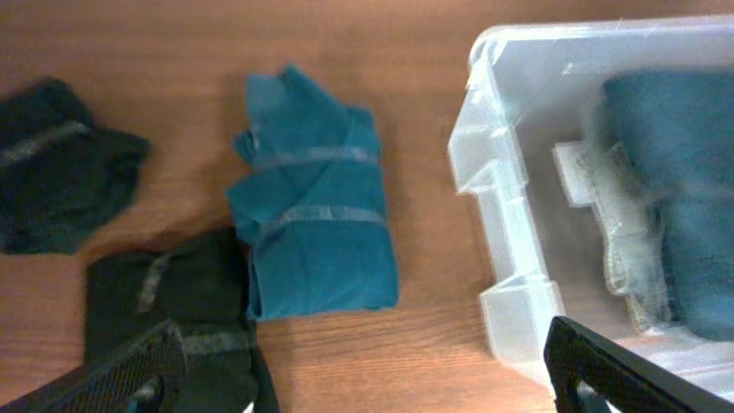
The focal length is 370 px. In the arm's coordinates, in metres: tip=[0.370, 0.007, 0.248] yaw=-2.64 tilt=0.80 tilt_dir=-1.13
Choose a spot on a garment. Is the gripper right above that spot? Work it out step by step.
Garment: at (70, 160)
Going straight down, the gripper lands at: (348, 339)
Offset right in the image ≈ -0.257 m
Offset up in the image ≈ 0.150 m
Image right, in the arm's axes = (cos(yaw), sin(yaw)) = (cos(-2.64), sin(-2.64)) = (-0.877, -0.481)
Image up, in the arm's axes = (-sin(yaw), cos(yaw)) = (0.481, -0.877)
Move = offset right × image right + offset up × image up = -0.257 × (-0.877, -0.481) + 0.150 × (0.481, -0.877) = (0.298, -0.008) m
Goal = tip + move = (0.370, 0.007) + (0.298, -0.008) = (0.668, -0.001) m
Length of the move = √(0.298² + (-0.008)²) = 0.298 m
Lined up (within 0.02 m)? 0.298 ≥ 0.02, so no
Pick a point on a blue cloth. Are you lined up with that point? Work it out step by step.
Blue cloth: at (306, 204)
Going straight down, the gripper lands at: (348, 339)
Offset right in the image ≈ -0.038 m
Offset up in the image ≈ 0.103 m
Image right, in the arm's axes = (cos(yaw), sin(yaw)) = (cos(-2.64), sin(-2.64)) = (-0.877, -0.481)
Image up, in the arm's axes = (-sin(yaw), cos(yaw)) = (0.481, -0.877)
Move = offset right × image right + offset up × image up = -0.038 × (-0.877, -0.481) + 0.103 × (0.481, -0.877) = (0.083, -0.072) m
Goal = tip + move = (0.370, 0.007) + (0.083, -0.072) = (0.453, -0.065) m
Length of the move = √(0.083² + (-0.072)²) = 0.110 m
Lined up (within 0.02 m)? 0.110 ≥ 0.02, so no
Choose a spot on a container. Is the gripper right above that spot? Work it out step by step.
Container: at (544, 64)
Going straight down, the gripper lands at: (348, 339)
Offset right in the image ≈ 0.160 m
Offset up in the image ≈ 0.223 m
Image right, in the arm's axes = (cos(yaw), sin(yaw)) = (cos(-2.64), sin(-2.64)) = (-0.877, -0.481)
Image up, in the arm's axes = (-sin(yaw), cos(yaw)) = (0.481, -0.877)
Move = offset right × image right + offset up × image up = 0.160 × (-0.877, -0.481) + 0.223 × (0.481, -0.877) = (-0.033, -0.273) m
Goal = tip + move = (0.370, 0.007) + (-0.033, -0.273) = (0.337, -0.266) m
Length of the move = √((-0.033)² + (-0.273)²) = 0.275 m
Lined up (within 0.02 m)? 0.275 ≥ 0.02, so no
